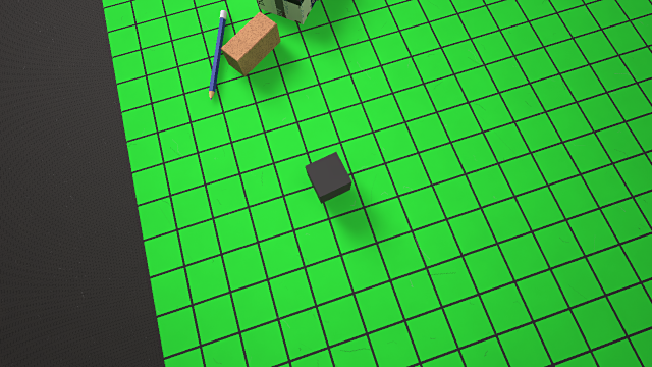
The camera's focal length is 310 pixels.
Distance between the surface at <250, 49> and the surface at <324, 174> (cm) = 17
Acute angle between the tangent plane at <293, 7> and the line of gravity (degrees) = 0
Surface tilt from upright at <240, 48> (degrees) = 89
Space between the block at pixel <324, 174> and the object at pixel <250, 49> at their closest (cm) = 14
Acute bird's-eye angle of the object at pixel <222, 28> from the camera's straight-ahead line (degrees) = 7
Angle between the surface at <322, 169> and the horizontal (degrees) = 0
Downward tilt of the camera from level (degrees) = 76
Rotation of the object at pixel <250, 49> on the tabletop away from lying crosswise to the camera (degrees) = 50
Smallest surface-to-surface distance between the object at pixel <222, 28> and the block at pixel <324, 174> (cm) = 14
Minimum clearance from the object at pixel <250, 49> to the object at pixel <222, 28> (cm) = 1
